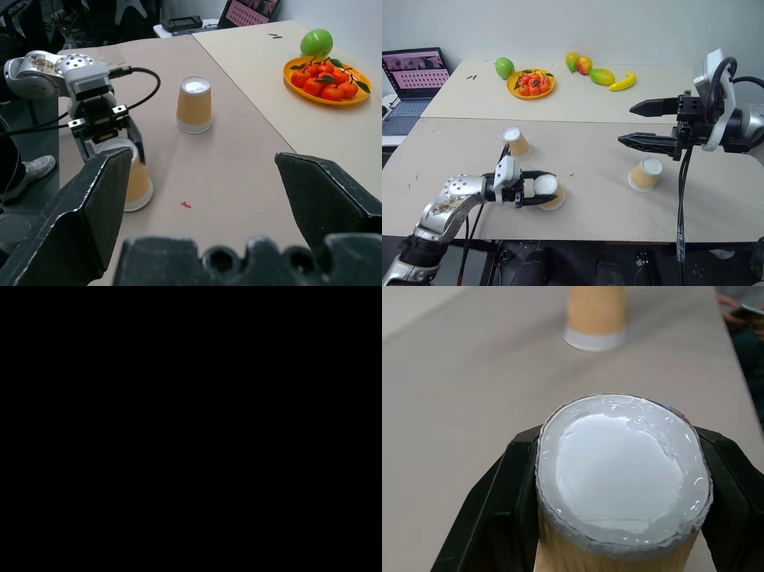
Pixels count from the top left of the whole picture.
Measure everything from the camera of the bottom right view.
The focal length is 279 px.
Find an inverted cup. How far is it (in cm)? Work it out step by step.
Pixel: (595, 301)
Endpoints: (567, 300), (625, 303)
Span in the image = √((625 - 567)² + (303 - 300)²) = 58 px
Actual span ≈ 6.0 cm
Distance from the camera = focal length · actual span / span in the image = 279 · 6.0 / 58 = 28.9 cm
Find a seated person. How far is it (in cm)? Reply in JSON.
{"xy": [762, 289], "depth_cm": 90.5}
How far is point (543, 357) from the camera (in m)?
0.285
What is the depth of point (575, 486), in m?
0.067
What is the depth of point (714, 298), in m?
0.424
